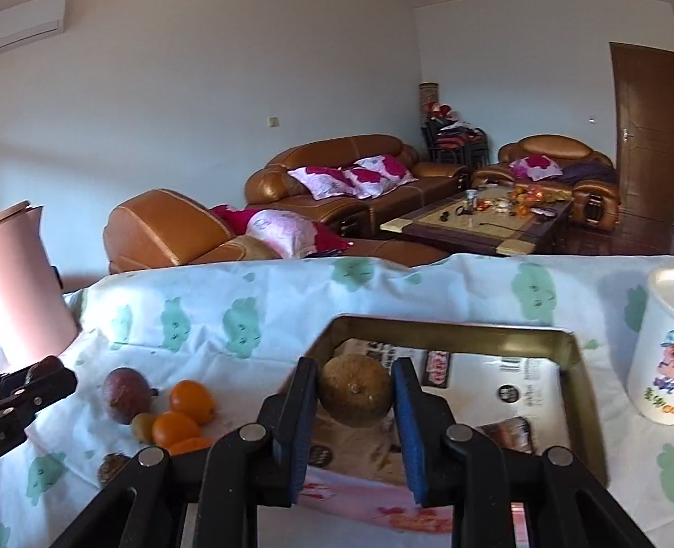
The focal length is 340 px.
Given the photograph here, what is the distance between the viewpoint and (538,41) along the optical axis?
282.5 centimetres

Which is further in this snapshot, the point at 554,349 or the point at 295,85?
the point at 295,85

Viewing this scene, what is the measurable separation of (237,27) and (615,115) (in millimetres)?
4061

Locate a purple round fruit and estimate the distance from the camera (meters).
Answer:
(126,393), 0.225 meters

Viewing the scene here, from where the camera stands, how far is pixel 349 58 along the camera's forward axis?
123.59 inches

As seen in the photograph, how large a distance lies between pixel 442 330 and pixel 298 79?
3.171 meters

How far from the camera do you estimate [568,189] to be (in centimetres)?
252.8

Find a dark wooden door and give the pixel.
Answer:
(643, 132)

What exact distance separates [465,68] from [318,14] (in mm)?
2067

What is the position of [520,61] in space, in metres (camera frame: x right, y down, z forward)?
(2.198, -2.621, 3.106)

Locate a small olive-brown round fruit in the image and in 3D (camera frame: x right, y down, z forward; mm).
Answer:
[354,390], at (5, 36, 100)

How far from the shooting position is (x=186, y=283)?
0.369 meters

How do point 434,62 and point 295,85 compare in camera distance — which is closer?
point 295,85

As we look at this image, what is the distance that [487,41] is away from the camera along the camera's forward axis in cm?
324.4

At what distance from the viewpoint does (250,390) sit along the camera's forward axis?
0.277 meters

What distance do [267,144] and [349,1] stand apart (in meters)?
2.079

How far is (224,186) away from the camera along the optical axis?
2.568 m

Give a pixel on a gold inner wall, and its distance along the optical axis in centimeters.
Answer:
(582, 397), 17.0 centimeters

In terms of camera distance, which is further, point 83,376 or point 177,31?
point 177,31

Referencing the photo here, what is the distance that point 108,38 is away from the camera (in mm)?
1549

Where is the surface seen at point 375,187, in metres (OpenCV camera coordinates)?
(0.308, -0.698, 2.662)
